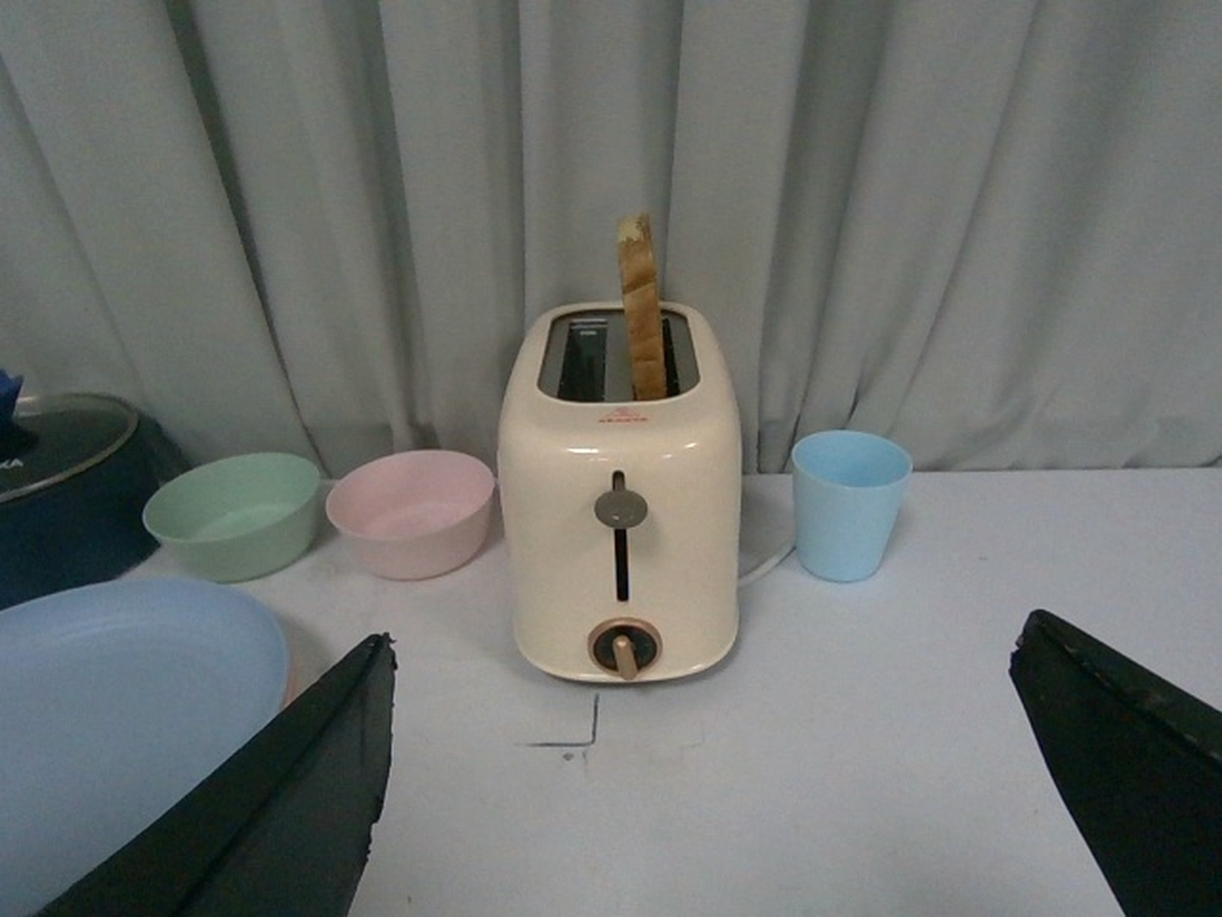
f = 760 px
The distance from the pot seen at 79,469 to the light blue cup seen at 829,505 is 19 inches.
Taking its longest dimension, the light blue cup measures about 4 inches.
